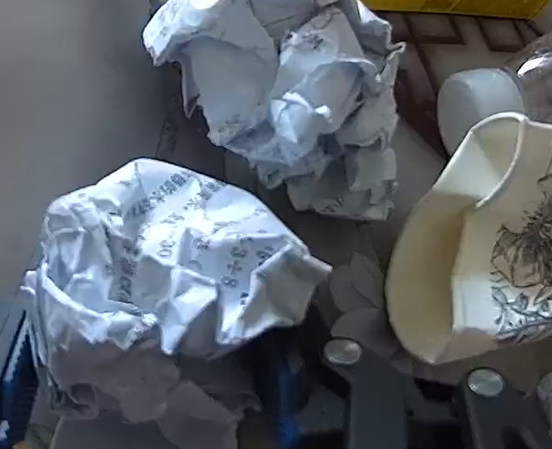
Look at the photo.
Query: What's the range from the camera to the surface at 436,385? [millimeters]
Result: 89 mm
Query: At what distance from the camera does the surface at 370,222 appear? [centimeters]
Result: 15.6 cm
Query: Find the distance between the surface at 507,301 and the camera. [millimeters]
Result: 127 mm
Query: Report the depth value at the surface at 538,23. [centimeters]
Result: 21.4 cm
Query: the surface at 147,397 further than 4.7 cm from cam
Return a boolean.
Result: True
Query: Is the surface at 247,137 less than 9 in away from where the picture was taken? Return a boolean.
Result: True
